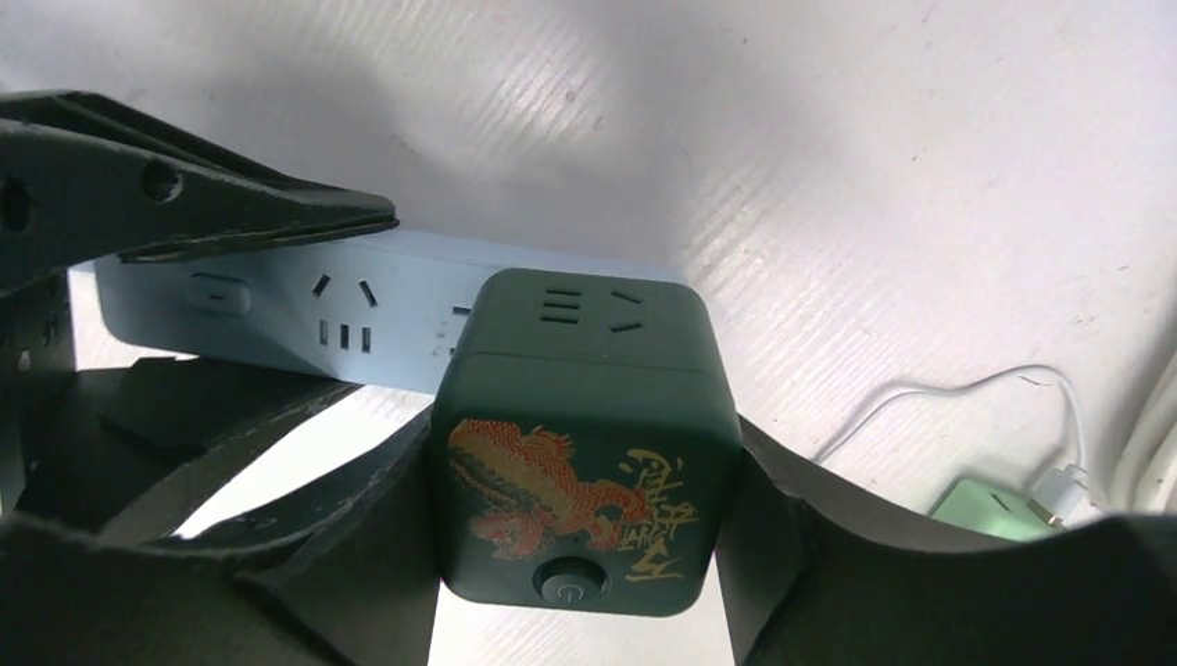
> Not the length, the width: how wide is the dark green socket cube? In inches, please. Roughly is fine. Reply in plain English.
The dark green socket cube: about 2 inches.
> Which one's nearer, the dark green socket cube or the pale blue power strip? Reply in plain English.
The dark green socket cube is nearer.
